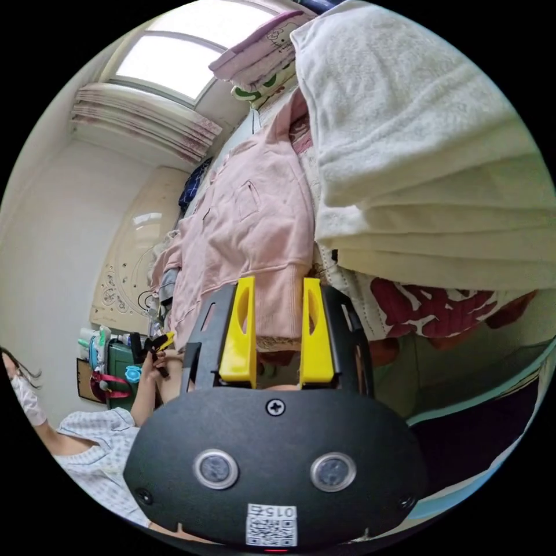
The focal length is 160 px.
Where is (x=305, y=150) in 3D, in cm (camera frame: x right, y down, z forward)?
(8.2, -39.2, 38.7)

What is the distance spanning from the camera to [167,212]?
2246 millimetres

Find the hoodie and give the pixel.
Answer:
(255, 231)

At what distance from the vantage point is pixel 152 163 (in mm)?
2183

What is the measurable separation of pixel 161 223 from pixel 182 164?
1.384 meters

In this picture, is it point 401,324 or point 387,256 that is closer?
point 387,256

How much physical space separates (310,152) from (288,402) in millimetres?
519

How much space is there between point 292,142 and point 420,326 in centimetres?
64.6

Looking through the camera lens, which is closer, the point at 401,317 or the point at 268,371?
the point at 401,317

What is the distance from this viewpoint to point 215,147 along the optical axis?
7.179 feet

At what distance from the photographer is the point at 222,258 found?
41.2cm

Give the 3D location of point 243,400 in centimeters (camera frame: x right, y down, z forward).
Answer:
(-1.2, 4.1, 4.8)

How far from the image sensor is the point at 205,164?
2.248m

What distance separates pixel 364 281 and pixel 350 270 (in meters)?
0.029

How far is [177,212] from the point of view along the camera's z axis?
235.5cm

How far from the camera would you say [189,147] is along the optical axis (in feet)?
6.694

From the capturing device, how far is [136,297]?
65.83 inches

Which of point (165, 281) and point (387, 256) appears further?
point (165, 281)
